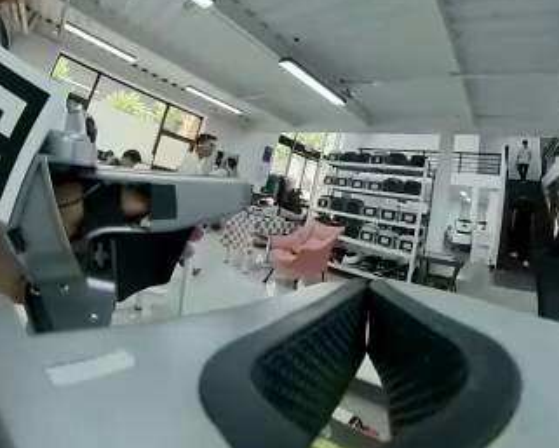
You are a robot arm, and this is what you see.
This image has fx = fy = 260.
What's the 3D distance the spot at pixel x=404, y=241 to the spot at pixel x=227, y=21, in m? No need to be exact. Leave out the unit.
3.40
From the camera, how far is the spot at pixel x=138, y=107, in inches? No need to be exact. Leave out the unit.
204
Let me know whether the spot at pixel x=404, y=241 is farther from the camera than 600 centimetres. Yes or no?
No
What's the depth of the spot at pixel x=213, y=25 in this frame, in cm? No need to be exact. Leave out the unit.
265
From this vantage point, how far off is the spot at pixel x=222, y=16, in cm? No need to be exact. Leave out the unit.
217
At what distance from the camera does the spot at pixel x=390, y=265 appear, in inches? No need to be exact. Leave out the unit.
139
